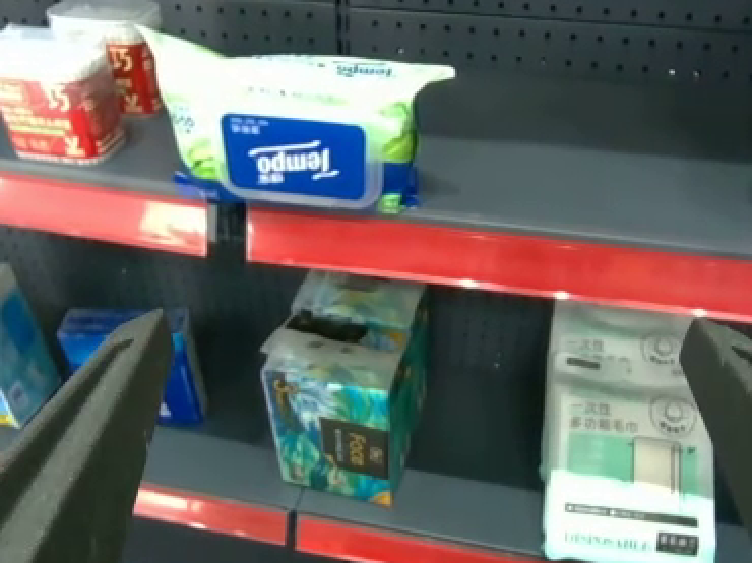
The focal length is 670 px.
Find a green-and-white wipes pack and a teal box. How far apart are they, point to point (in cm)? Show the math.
Green-and-white wipes pack: at (293, 122), depth: about 42.3 cm
Teal box: at (344, 377), depth: about 63.9 cm
Offset across the image: about 16.5 cm
Depth offset = 63.9 - 42.3 = 21.6 cm
Distance = sqrt(offset across the image^2 + depth offset^2) = sqrt(16.5^2 + 21.6^2) = 27.2 cm
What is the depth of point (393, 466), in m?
0.724
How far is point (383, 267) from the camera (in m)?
0.480
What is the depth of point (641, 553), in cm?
68.7
